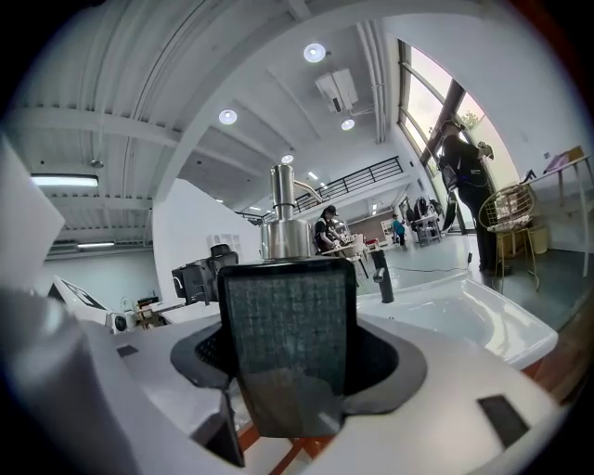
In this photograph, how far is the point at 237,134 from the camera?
4.675m

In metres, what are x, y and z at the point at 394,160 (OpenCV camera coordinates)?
(4.077, -3.463, 4.646)

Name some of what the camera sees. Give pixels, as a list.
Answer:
- upright soap dispenser [382, 276]

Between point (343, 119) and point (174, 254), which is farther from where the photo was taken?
point (343, 119)

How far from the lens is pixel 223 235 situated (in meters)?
3.902

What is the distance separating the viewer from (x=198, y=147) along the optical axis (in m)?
4.365

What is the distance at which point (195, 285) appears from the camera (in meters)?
2.073

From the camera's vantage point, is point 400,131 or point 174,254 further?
point 400,131

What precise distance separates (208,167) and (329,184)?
5.808m

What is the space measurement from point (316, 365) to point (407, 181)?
659.8cm

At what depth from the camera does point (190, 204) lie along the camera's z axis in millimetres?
3148

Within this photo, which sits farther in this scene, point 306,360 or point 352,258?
point 352,258

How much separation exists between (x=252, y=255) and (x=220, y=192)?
211.56 inches

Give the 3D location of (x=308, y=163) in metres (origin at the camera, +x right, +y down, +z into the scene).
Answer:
(0.601, -4.099, 6.574)

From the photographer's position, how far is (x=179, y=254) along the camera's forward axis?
8.053ft

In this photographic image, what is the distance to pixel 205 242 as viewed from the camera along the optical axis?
127.84 inches

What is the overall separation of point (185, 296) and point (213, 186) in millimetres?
6855

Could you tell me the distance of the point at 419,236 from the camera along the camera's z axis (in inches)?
146.49
